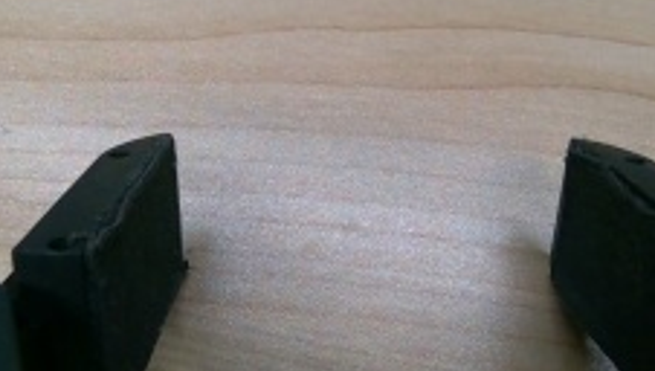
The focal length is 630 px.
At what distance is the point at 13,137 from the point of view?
11.6cm

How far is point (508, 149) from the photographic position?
117mm

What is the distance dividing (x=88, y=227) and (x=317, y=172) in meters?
0.052

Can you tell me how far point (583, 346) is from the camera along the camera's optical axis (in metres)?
0.101

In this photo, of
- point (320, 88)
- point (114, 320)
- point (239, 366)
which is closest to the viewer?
point (114, 320)

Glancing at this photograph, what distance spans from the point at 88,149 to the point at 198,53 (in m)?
0.029

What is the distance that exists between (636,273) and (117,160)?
0.067 metres

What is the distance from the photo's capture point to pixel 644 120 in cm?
12.1

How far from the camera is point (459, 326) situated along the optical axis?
0.102m

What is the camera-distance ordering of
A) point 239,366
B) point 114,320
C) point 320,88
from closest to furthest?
point 114,320
point 239,366
point 320,88

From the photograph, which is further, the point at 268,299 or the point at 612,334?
the point at 268,299

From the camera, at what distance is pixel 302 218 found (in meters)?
0.110

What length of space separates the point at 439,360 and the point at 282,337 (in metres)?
0.025

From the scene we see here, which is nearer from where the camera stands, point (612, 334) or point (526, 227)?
point (612, 334)

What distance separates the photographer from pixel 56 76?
122 millimetres

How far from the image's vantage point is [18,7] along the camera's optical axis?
5.12 inches

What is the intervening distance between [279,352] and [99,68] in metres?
0.067

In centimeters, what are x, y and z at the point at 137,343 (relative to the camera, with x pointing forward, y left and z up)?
(7.7, 2.3, -1.9)

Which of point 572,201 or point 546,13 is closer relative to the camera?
point 572,201

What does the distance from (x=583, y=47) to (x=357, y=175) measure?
0.182 ft

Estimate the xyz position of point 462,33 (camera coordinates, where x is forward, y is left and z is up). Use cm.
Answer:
(12.9, -2.8, 3.1)

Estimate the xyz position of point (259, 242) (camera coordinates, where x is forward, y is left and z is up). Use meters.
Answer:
(0.108, 0.012, -0.010)

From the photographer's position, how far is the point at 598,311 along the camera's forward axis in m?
0.081
